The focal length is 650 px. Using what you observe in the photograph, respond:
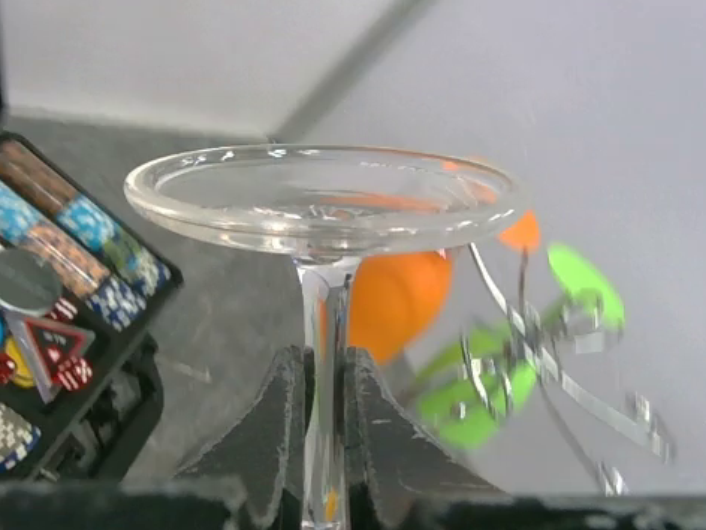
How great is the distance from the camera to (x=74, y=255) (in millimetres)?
525

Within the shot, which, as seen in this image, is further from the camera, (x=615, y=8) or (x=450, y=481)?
(x=615, y=8)

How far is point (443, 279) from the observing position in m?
0.490

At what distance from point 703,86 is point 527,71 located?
205 mm

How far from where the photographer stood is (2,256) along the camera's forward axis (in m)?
0.484

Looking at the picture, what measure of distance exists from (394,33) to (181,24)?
32.2cm

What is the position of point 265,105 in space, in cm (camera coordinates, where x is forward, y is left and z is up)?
(95.6, 13.0, 23.4)

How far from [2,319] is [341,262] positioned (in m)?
0.448

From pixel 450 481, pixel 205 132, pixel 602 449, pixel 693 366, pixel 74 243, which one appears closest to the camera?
pixel 450 481

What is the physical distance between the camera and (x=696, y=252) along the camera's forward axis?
743 mm

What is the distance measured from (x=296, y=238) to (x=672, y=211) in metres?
0.763

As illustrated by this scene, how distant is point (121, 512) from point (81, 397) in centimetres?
48.3

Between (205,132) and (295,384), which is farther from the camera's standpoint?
(205,132)

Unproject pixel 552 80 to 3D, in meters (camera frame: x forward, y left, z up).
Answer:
(0.817, -0.249, 0.230)

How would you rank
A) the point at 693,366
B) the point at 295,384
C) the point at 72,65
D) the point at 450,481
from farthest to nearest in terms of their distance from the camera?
the point at 693,366 > the point at 72,65 > the point at 295,384 > the point at 450,481

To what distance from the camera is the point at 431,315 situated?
0.501 metres

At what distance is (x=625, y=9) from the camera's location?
76.5 centimetres

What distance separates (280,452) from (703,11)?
2.652 feet

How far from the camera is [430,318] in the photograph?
1.641 feet

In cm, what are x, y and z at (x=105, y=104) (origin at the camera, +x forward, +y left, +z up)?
(76.2, 29.3, 18.9)

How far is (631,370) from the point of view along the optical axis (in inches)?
31.08

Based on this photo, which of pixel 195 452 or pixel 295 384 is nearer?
pixel 295 384

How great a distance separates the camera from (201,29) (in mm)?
752
